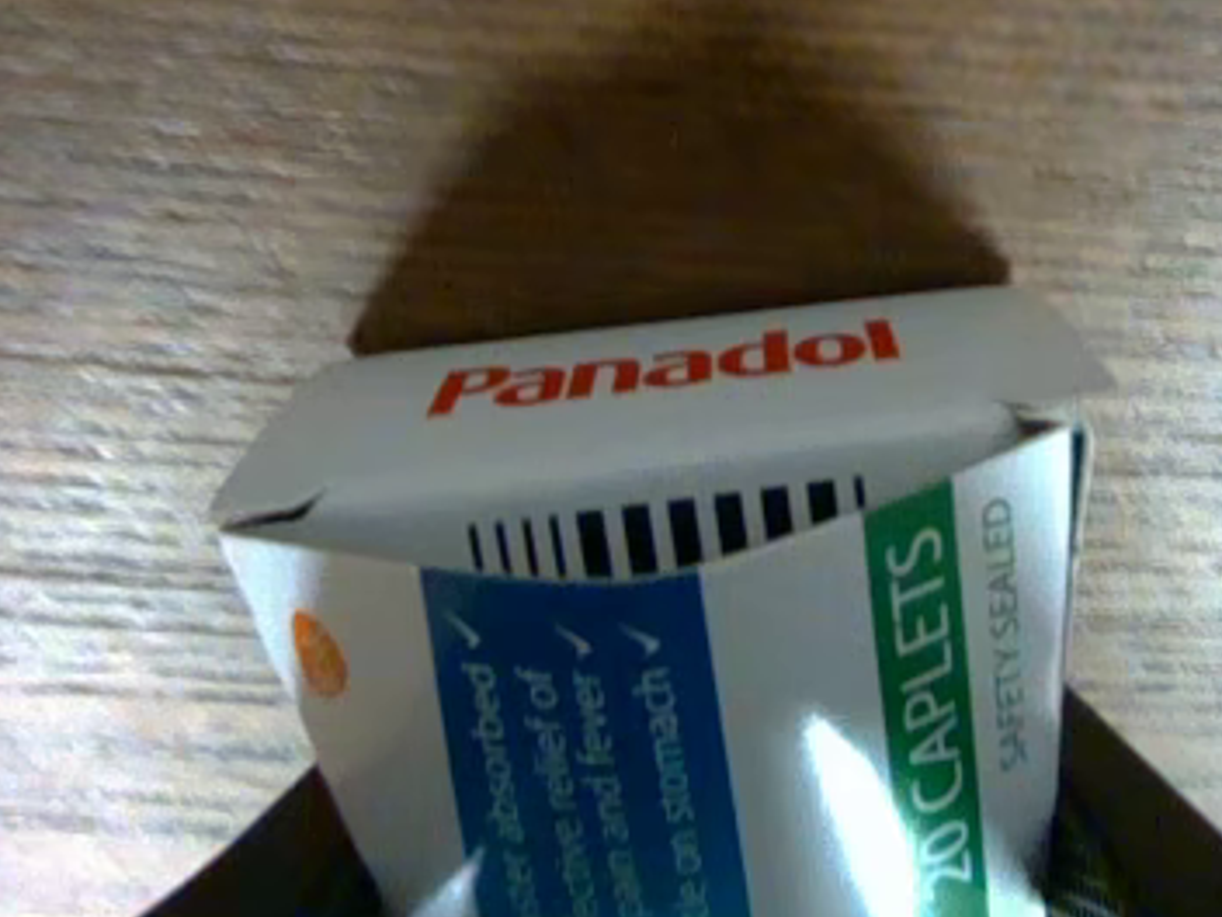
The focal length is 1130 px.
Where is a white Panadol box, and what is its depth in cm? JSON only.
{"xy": [650, 560], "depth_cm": 5.9}
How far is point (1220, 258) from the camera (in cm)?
8.4
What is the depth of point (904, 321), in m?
0.072
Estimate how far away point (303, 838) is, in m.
0.063
